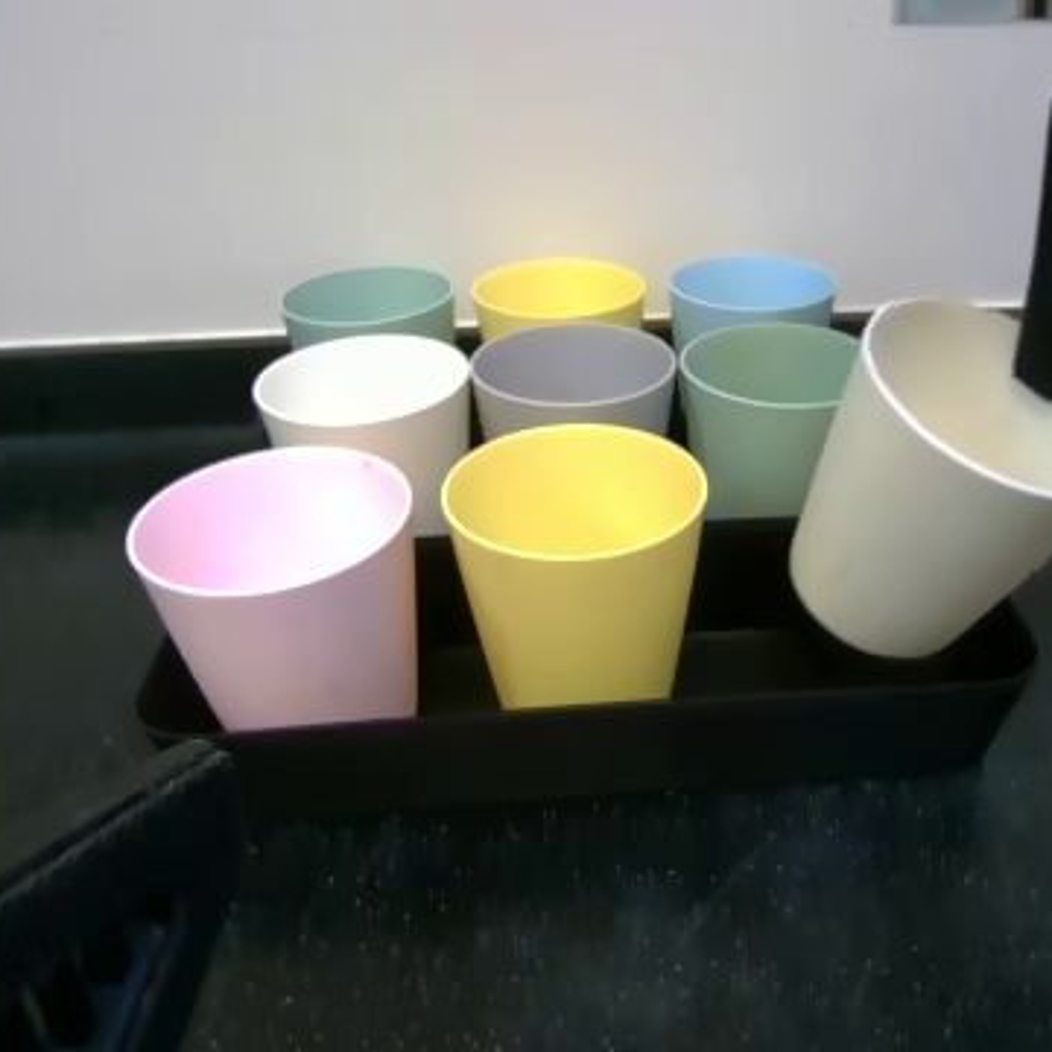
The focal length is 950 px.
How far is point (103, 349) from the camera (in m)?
0.450
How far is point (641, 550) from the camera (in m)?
0.243
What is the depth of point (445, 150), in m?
0.427
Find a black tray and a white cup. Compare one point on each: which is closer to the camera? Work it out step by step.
Black tray: at (603, 740), depth ≈ 27.0 cm
White cup: at (957, 480), depth ≈ 22.3 cm
Depths: 22.3 < 27.0
Answer: white cup
